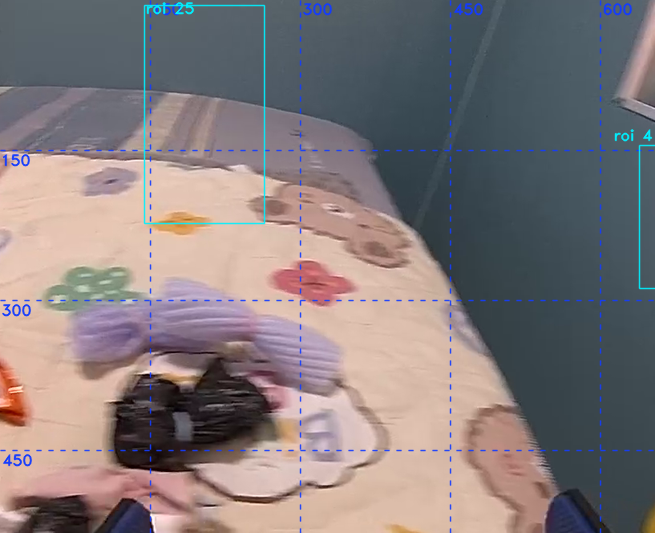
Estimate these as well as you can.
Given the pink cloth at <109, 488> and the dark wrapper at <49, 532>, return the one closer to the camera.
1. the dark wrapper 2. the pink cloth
1
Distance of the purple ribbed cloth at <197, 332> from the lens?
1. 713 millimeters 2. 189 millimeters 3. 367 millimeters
3
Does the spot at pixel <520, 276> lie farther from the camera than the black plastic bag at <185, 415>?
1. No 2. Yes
2
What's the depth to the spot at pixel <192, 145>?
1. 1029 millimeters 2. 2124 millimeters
1
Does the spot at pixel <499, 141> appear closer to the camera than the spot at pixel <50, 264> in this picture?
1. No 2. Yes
1
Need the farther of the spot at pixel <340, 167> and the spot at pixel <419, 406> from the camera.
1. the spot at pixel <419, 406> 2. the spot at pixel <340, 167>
2
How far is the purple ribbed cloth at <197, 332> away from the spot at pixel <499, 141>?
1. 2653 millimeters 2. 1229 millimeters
2
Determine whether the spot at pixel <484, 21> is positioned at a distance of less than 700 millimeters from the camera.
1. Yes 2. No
2
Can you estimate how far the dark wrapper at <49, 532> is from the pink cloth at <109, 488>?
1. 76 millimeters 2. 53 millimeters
2
